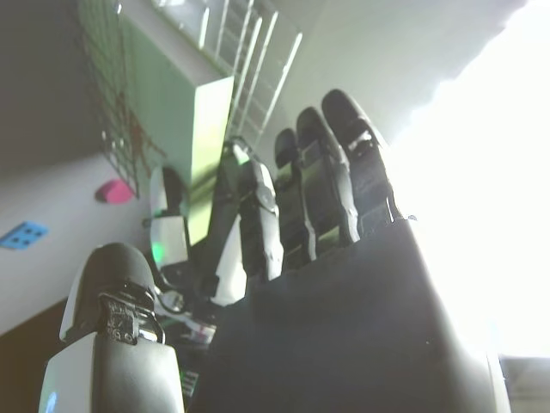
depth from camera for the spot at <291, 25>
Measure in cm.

38.7

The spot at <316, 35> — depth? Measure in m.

0.379

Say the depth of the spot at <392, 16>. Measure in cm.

32.9

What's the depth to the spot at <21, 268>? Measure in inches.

17.6

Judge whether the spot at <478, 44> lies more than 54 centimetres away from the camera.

Nope

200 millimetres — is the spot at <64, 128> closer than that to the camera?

Nope

